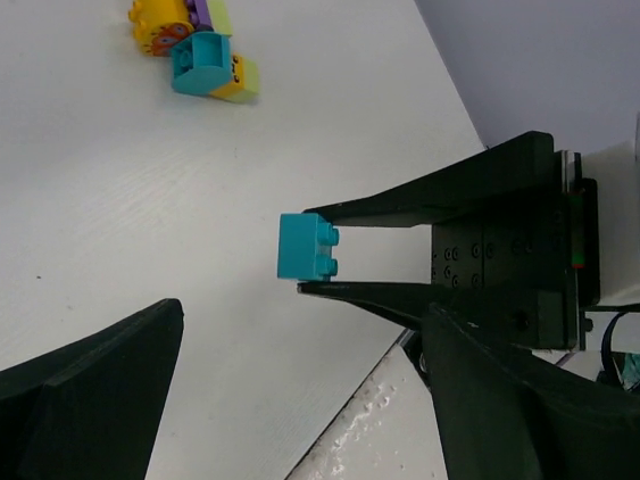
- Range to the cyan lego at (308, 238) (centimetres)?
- 21.0 centimetres.
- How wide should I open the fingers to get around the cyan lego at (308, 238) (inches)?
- 1.0 inches.
